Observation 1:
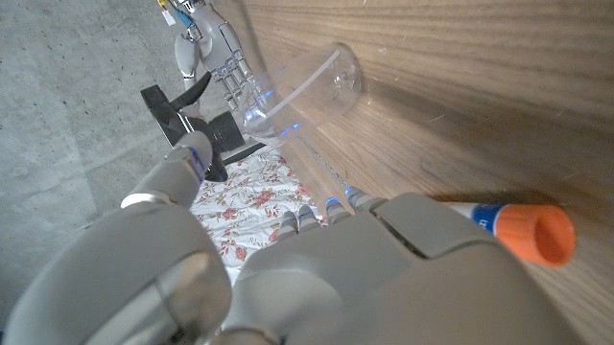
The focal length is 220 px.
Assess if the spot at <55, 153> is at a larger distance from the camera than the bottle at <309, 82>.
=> Yes.
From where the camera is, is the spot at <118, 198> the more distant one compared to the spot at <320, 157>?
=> Yes.
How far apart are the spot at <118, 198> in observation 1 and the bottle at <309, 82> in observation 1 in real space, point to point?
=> 1130 mm.
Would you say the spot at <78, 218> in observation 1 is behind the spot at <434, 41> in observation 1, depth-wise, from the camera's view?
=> Yes.
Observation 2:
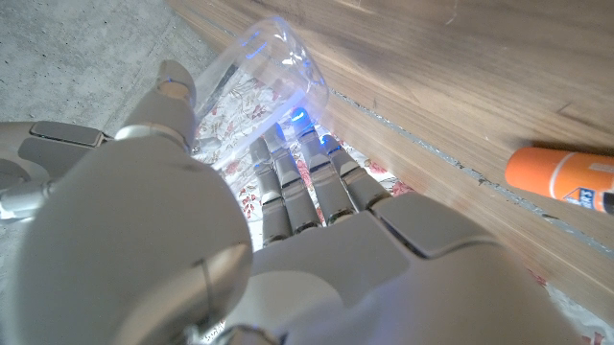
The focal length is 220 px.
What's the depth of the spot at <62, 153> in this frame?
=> 193 mm.
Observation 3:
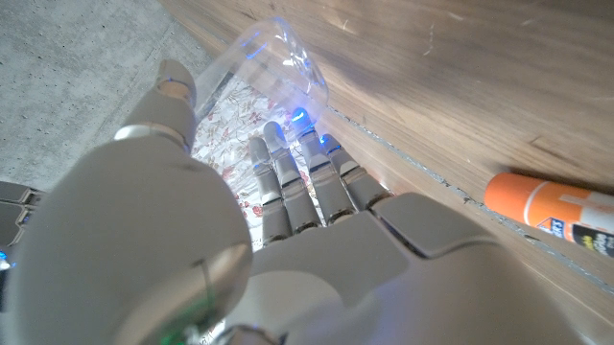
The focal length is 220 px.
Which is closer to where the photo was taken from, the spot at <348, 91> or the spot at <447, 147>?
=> The spot at <447, 147>.
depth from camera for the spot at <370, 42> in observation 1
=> 176 mm.
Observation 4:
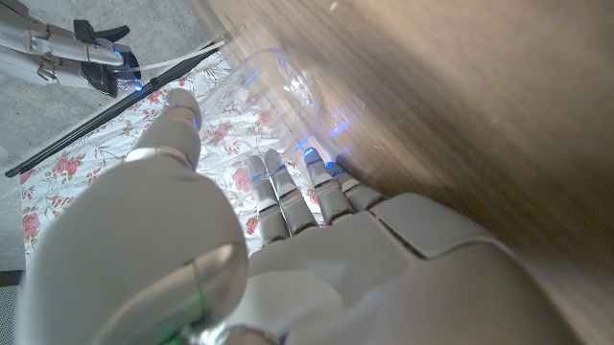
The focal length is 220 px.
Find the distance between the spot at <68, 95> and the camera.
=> 733 mm.
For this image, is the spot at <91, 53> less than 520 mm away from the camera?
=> Yes.
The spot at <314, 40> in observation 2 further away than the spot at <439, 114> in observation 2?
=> Yes.
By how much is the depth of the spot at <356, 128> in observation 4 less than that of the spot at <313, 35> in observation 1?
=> 134 mm.
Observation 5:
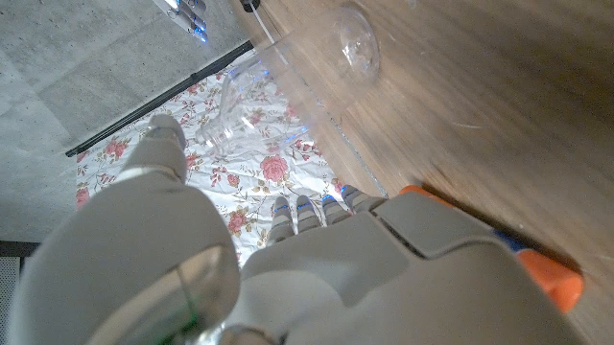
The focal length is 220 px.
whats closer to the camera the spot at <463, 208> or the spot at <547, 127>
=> The spot at <547, 127>.
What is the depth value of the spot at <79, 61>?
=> 717 mm.
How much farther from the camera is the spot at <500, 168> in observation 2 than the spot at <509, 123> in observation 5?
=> 103 mm.
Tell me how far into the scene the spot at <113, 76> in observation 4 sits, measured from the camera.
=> 285 mm.
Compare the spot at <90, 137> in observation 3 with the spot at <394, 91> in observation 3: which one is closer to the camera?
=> The spot at <394, 91> in observation 3.
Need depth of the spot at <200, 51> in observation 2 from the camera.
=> 803 mm.
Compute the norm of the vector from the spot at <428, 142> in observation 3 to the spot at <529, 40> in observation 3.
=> 122 mm.
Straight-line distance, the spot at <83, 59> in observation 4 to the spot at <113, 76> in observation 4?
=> 34 mm.
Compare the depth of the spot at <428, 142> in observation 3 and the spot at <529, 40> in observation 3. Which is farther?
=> The spot at <428, 142> in observation 3.
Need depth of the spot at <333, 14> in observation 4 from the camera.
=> 81 mm.
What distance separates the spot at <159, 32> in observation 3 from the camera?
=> 687 mm.
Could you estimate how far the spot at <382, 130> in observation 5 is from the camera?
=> 203 mm.
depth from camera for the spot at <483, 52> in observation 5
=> 87 mm.
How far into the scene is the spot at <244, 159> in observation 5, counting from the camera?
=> 668 mm.
